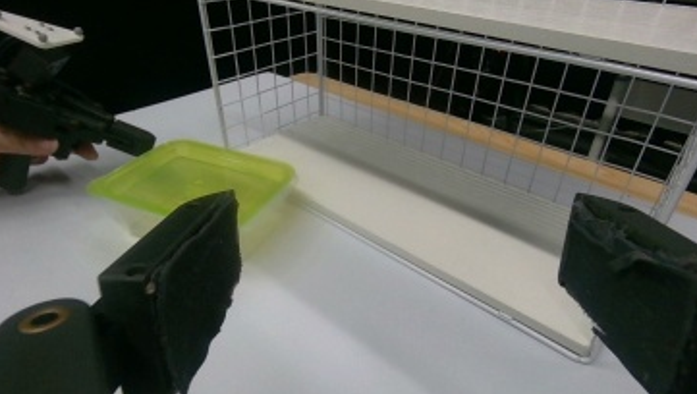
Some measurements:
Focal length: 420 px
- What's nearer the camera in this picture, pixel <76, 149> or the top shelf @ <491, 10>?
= top shelf @ <491, 10>
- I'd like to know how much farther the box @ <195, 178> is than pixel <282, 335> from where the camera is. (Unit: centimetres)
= 10.1
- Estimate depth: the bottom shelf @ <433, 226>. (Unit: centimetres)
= 37.2
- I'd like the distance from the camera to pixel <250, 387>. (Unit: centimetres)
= 26.1
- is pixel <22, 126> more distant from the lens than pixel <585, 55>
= Yes
